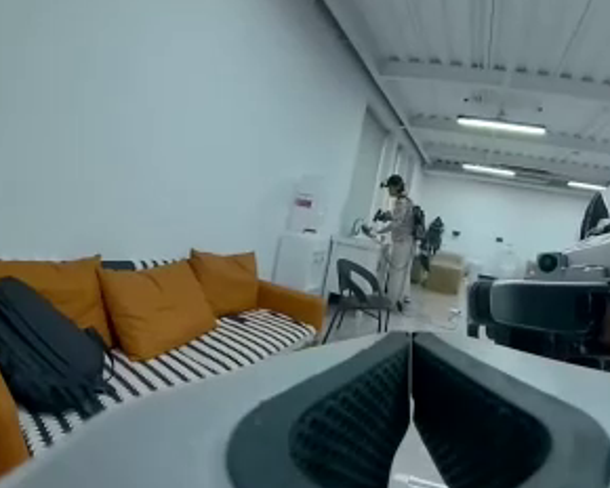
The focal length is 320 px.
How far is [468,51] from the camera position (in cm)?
231.4

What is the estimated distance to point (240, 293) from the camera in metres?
1.851

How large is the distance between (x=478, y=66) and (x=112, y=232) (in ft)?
10.630

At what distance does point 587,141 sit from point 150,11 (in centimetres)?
471.2

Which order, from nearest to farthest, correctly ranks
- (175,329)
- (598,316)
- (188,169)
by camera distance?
(598,316) → (175,329) → (188,169)

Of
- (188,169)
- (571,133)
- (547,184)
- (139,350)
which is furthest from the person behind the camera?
(547,184)

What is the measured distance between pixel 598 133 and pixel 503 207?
1.693 m

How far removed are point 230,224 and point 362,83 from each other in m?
2.190

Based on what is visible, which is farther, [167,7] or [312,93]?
[312,93]

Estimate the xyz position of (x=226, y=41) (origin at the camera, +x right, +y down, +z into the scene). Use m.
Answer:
(-0.494, -1.078, 1.579)

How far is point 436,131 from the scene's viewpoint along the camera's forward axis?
3.848 metres

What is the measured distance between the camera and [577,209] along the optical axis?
10.972 feet

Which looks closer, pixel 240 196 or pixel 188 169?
pixel 188 169

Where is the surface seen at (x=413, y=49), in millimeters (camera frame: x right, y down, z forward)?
(978, -1904, 2601)

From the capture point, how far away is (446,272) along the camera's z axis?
167.73 inches

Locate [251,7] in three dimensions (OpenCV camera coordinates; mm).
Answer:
(-401, -1357, 1615)

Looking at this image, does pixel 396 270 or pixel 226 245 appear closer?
pixel 226 245

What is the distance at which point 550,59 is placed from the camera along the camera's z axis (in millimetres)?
1930

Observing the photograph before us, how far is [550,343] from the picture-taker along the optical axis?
0.553 ft

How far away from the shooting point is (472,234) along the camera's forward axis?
408.6 centimetres

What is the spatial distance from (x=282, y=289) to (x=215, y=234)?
50.6cm

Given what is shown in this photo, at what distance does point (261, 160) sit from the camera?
213.2 cm

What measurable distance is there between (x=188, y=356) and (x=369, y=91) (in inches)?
124.56
